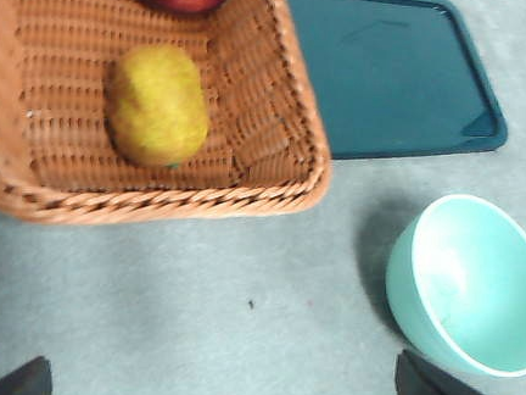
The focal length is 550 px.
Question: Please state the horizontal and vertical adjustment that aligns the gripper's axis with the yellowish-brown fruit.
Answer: 3.7 cm to the left, then 2.7 cm up.

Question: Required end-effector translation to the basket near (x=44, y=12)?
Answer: 11.3 cm to the left, then 8.0 cm up, then 26.5 cm forward.

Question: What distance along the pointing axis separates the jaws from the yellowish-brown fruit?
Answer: Approx. 19.6 cm.

